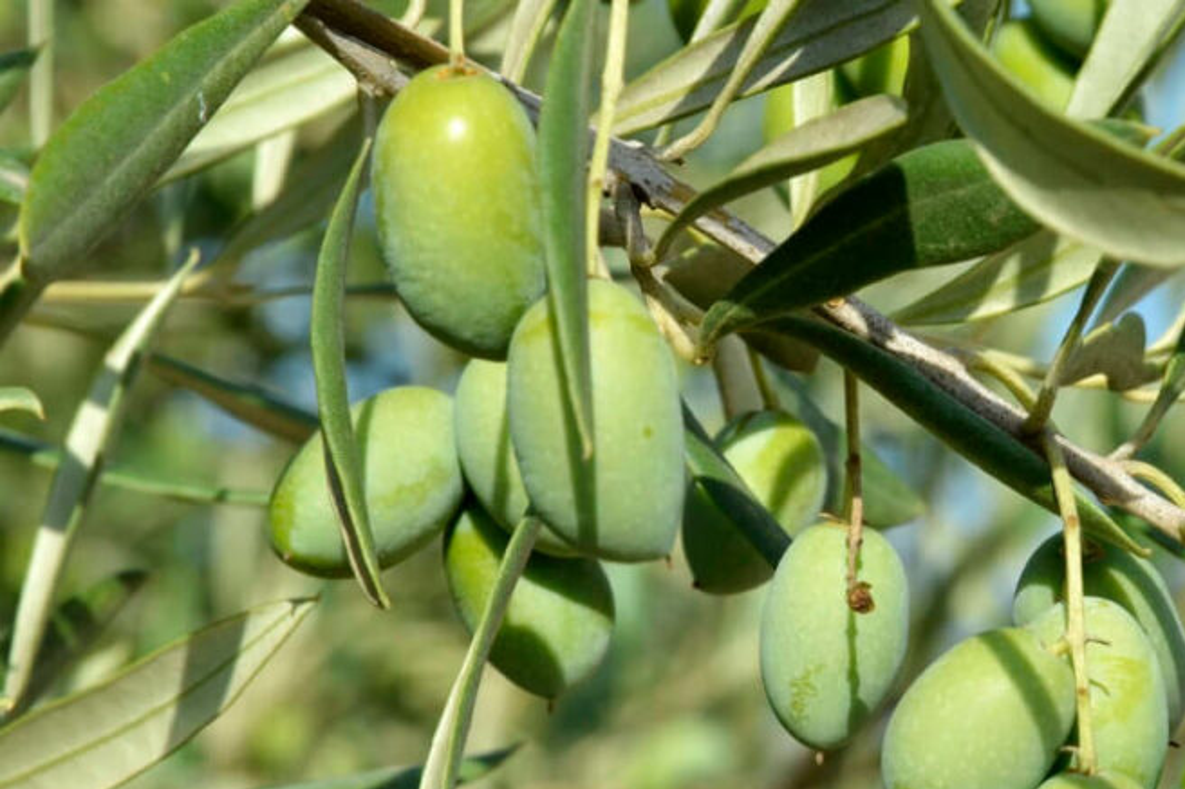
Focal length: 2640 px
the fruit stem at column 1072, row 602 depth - 23 cm
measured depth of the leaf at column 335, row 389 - 22 cm
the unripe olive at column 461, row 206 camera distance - 21 cm
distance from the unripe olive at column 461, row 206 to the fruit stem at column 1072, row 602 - 6 cm
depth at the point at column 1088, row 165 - 19 cm
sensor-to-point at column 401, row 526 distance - 24 cm
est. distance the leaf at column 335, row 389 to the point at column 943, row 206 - 5 cm
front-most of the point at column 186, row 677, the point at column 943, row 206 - the point at column 943, row 206
